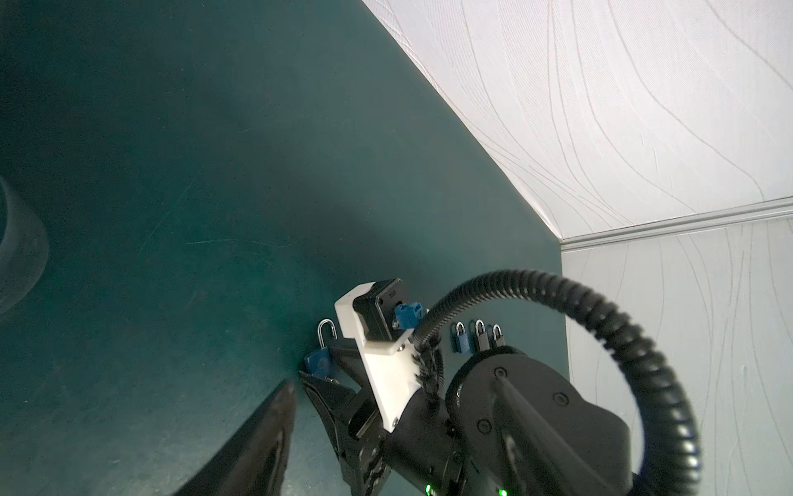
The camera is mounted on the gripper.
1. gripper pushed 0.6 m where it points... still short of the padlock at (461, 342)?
No
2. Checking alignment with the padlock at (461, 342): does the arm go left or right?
The padlock at (461, 342)? right.
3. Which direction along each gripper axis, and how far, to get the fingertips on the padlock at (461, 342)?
The gripper should go 0.112 m to the right, 0.239 m down and 0.254 m forward.
